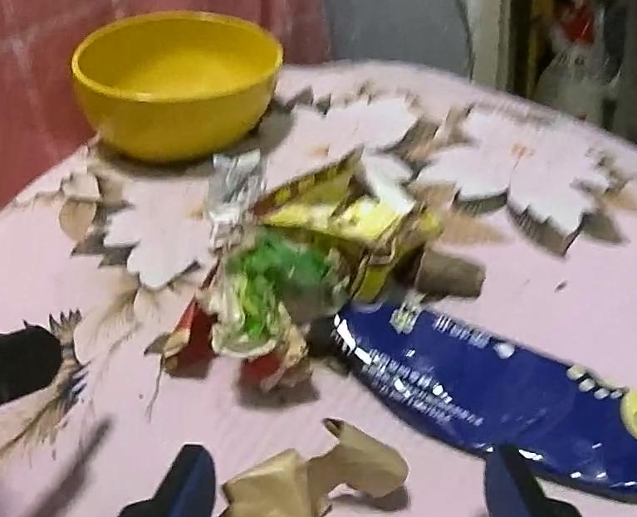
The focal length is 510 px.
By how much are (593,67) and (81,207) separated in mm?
1532

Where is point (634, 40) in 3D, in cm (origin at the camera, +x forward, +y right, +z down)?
(109.4, 82.6, -62.3)

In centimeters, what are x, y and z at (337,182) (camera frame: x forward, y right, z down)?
(21.1, 0.8, -3.2)

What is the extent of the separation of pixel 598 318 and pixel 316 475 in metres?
0.143

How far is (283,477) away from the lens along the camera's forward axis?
0.115 meters

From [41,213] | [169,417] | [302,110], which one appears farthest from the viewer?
[302,110]

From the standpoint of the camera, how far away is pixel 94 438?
0.159 m

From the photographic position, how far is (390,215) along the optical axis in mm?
211

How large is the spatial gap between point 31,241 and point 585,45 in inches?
60.99

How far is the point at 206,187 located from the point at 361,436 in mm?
199

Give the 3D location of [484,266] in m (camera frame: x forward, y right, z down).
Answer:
(0.223, 0.075, 0.003)

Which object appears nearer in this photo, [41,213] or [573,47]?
[41,213]

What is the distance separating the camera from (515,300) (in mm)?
211

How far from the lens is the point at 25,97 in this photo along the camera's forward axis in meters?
0.296

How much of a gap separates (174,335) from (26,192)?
196 millimetres

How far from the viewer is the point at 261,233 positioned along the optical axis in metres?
0.180

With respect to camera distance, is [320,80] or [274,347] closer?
[274,347]

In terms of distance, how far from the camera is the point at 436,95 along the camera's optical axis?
1.099 ft

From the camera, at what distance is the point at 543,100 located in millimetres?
1449

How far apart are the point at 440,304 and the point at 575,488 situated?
10.1 centimetres

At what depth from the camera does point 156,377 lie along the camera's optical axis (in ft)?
0.583

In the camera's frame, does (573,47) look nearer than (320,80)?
No

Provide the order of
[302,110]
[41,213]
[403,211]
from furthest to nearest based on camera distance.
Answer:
1. [302,110]
2. [41,213]
3. [403,211]
